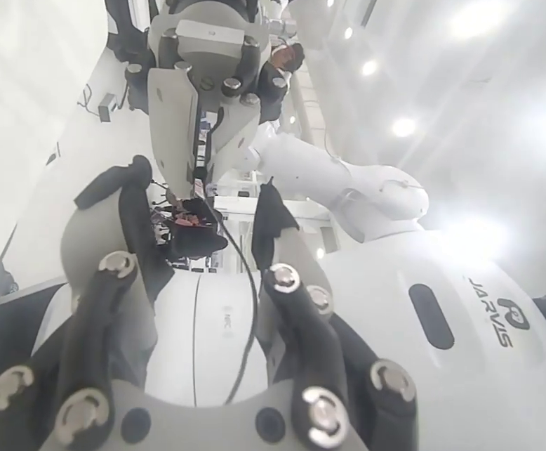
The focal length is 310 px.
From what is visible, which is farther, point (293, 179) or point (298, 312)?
point (293, 179)

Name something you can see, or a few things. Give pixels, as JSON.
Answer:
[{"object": "zip tie", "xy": [251, 333]}]

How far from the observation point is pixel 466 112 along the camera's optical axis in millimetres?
4186

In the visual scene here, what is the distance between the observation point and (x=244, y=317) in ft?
1.301

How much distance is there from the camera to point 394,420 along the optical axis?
0.230 feet

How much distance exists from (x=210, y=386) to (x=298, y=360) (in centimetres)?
31.9

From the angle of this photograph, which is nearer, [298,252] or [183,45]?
[298,252]

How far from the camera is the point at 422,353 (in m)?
0.373

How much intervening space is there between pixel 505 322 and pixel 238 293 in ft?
0.926

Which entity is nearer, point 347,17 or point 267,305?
point 267,305

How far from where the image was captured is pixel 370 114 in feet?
17.829

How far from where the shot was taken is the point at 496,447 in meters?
0.350

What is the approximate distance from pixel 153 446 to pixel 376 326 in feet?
1.205

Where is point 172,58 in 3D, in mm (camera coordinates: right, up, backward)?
(-52, 87, -148)

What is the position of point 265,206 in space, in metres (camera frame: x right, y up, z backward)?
(-0.004, 0.008, -0.127)

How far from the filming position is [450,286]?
1.311 feet

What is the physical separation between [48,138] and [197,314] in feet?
1.024

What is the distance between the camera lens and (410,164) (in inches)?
196.26
